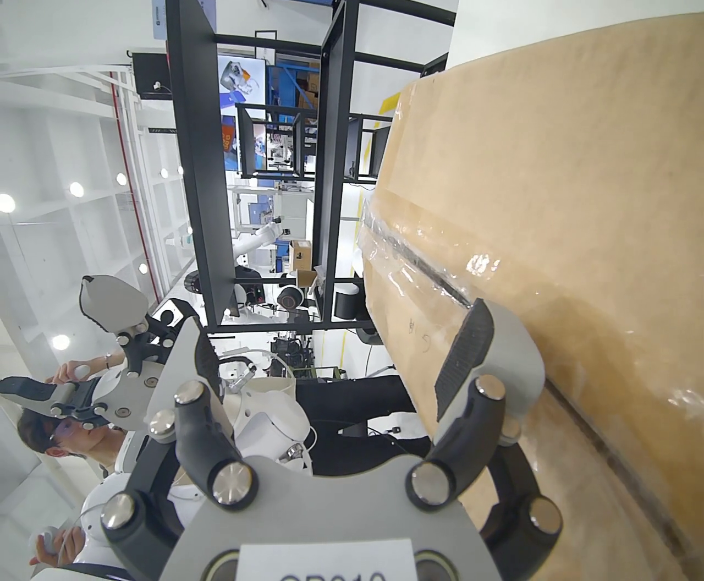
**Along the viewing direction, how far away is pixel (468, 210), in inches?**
6.0 in

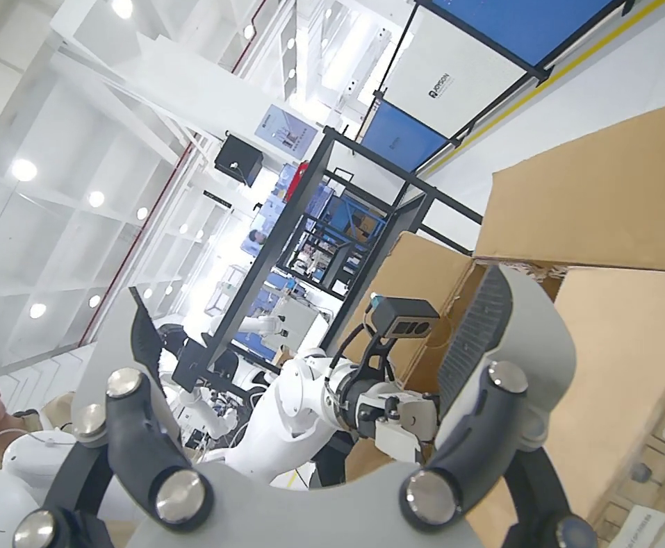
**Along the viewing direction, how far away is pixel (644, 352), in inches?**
7.9 in

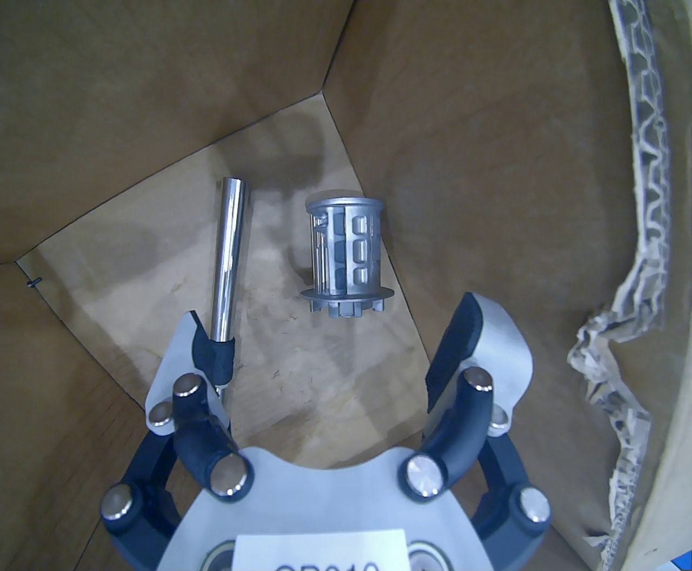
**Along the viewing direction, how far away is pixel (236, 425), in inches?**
8.3 in

